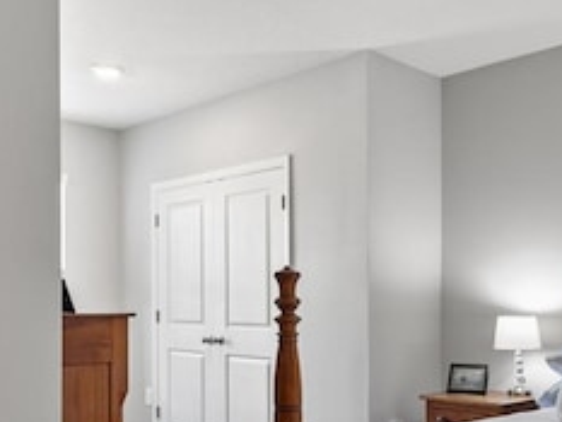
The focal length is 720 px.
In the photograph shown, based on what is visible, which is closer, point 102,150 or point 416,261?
point 416,261

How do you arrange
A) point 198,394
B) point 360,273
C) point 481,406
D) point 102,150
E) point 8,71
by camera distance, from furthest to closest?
1. point 102,150
2. point 198,394
3. point 360,273
4. point 481,406
5. point 8,71

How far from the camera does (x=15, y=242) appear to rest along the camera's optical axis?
2764mm

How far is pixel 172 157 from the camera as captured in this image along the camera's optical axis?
18.4ft

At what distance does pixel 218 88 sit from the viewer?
494 cm

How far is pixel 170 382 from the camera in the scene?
542 cm

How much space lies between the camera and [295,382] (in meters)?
2.15

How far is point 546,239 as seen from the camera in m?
3.79

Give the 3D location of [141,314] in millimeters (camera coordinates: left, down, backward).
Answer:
(1069, 844, -5825)

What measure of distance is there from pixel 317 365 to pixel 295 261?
0.66 meters

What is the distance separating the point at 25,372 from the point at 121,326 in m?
0.99

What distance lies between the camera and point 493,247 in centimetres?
406

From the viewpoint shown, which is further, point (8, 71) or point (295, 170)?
point (295, 170)

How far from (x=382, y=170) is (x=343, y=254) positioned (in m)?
0.53

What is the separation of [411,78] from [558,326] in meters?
1.73

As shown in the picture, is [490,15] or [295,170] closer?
[490,15]

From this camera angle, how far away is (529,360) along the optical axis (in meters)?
3.78

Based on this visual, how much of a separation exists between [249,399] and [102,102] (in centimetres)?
231

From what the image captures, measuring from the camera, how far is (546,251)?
3.78 metres

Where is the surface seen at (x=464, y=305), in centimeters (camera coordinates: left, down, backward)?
(-111, 57, -418)

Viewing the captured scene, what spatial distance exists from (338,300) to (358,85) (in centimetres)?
122

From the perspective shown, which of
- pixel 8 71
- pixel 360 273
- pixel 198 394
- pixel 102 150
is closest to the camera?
pixel 8 71

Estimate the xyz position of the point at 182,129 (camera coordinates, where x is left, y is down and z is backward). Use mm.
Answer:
(677, -561, -5528)
